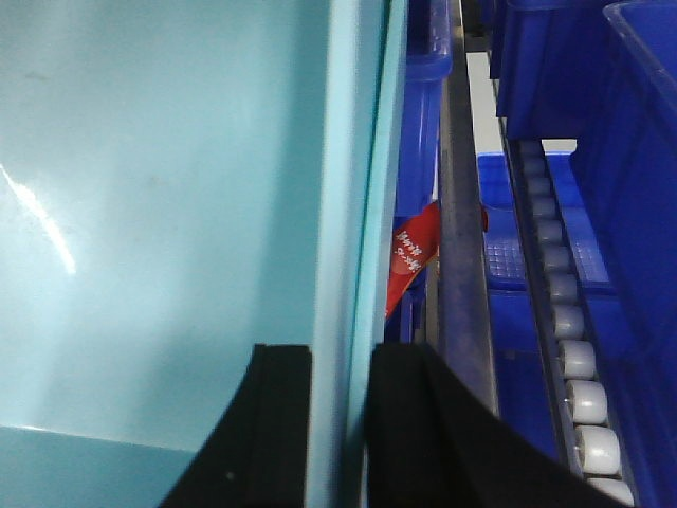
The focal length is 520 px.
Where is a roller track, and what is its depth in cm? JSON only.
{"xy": [566, 350], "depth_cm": 42.1}
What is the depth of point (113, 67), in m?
0.22
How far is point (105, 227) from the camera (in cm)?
22.2
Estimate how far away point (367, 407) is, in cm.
10.2
